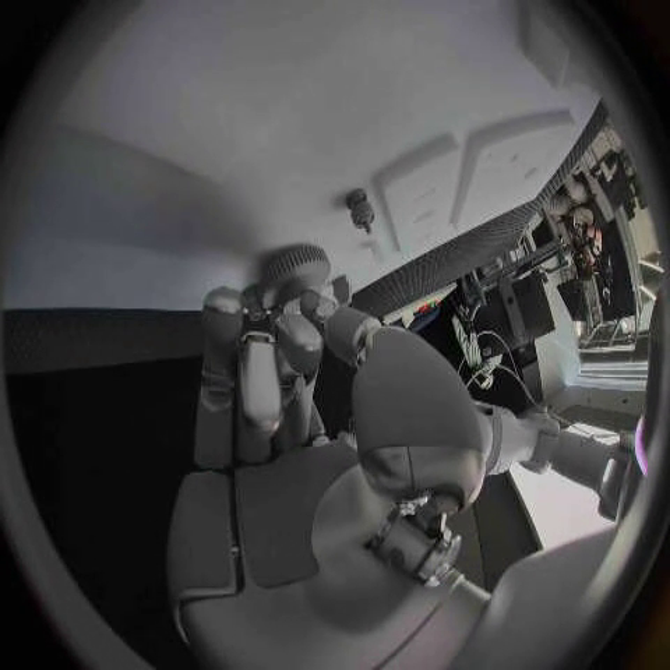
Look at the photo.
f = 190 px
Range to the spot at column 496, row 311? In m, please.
0.878 meters.
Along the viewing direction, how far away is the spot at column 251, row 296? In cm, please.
14.8 centimeters.
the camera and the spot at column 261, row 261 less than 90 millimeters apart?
No.
